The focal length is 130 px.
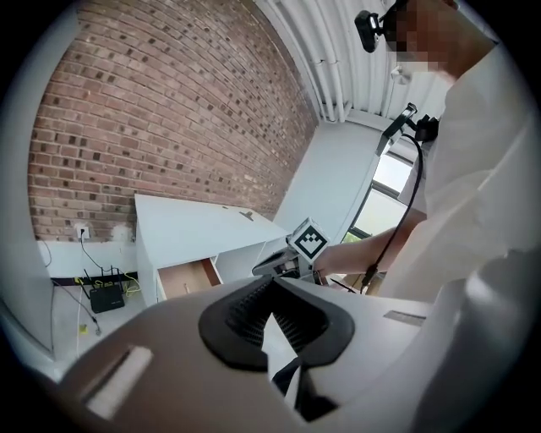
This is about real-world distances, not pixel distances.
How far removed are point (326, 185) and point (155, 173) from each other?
2.053 m

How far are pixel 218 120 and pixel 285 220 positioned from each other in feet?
5.742

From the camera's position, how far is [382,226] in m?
1.667

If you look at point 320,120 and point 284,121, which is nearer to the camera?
point 284,121

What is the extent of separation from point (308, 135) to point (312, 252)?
2204 millimetres

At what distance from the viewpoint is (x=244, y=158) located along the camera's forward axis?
1186 millimetres

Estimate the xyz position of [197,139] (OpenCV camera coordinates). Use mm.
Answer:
(-524, -539, 772)

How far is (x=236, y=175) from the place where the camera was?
47.47 inches

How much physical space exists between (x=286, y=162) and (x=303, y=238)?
1736 mm

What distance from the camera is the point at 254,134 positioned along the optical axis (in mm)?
1123

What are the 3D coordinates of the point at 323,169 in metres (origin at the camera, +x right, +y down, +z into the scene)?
(0.850, -0.722, 1.898)

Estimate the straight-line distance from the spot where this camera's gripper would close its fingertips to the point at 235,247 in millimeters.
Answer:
651

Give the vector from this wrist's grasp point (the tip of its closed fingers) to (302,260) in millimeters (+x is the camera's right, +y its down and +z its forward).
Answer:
(58, 42, 141)

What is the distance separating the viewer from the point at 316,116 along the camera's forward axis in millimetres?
1792

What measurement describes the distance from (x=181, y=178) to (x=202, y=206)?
10.92 inches

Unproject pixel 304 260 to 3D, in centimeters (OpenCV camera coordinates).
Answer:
(7.1, 9.6, 25.0)

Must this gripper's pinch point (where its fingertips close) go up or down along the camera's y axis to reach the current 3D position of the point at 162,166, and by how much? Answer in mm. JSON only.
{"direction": "up", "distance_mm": 377}

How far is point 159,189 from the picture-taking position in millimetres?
718

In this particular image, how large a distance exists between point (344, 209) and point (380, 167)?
0.997m

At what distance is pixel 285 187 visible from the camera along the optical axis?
6.820 feet

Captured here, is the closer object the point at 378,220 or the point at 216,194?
the point at 216,194

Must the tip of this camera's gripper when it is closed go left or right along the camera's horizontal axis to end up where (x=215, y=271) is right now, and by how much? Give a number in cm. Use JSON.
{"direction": "left", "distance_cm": 30.2}

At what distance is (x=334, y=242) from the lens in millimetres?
1796

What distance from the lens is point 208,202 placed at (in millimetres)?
1103

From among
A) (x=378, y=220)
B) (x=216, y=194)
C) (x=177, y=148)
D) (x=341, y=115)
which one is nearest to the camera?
(x=177, y=148)

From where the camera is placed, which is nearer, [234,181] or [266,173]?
[234,181]

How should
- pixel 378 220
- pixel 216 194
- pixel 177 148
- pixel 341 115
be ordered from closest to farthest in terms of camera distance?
pixel 177 148
pixel 216 194
pixel 341 115
pixel 378 220
